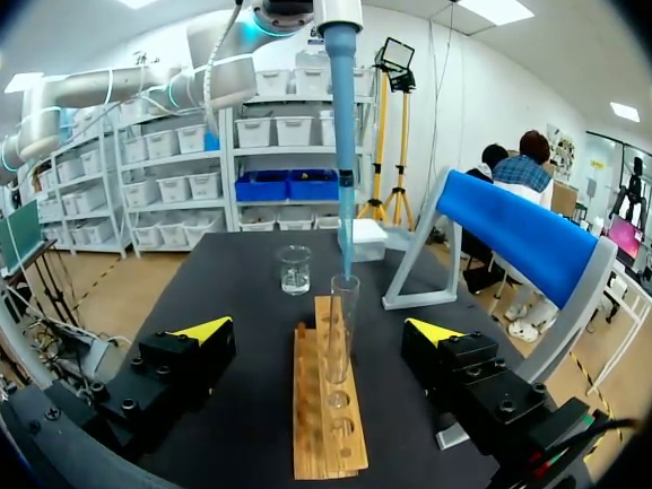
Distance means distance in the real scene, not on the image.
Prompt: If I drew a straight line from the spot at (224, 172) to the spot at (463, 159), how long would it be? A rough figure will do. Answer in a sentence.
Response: I'd say 2.6 m.

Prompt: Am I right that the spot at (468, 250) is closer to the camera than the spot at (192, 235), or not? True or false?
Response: true

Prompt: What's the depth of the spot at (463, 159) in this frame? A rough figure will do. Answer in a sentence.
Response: The depth is 2.4 m.

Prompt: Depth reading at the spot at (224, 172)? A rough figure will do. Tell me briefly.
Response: About 1.7 m from the camera.

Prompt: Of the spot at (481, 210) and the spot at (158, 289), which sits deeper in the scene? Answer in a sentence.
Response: The spot at (158, 289) is the farther one.

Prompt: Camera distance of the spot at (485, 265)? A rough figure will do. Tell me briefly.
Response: About 1.5 m.

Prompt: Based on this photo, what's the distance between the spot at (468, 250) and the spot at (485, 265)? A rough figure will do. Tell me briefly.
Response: Close to 0.2 m.

